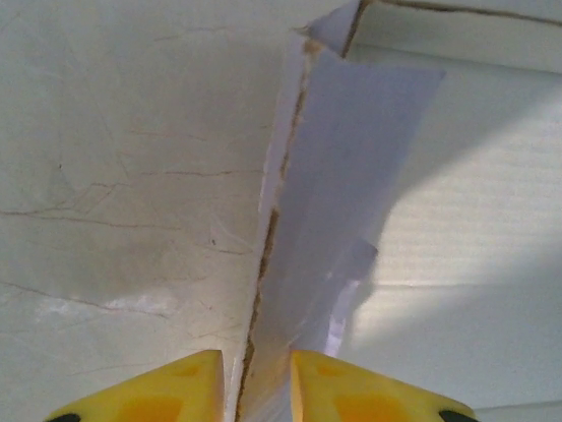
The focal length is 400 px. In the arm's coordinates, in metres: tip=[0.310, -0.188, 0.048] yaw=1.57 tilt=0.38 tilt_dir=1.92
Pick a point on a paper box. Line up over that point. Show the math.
Paper box: pixel (457, 100)
Going straight down, the gripper lands at: (221, 308)
Offset right in the image: about 0.071 m
Offset up in the image: about 0.059 m
Image right, in the arm's axes = (cos(yaw), sin(yaw)) = (cos(1.57), sin(1.57)) = (0.001, 1.000)
Image up, in the arm's axes = (-sin(yaw), cos(yaw)) = (-1.000, 0.001)
Move = offset right * image right + offset up * image up = 0.071 * (0.001, 1.000) + 0.059 * (-1.000, 0.001) = (-0.059, 0.071) m
Goal = tip + move = (0.310, -0.188) + (-0.059, 0.071) = (0.251, -0.117) m
Length of the move = sqrt((-0.059)^2 + 0.071^2) = 0.092 m
Lined up before moving (within 0.02 m)? 0.092 >= 0.02, so no
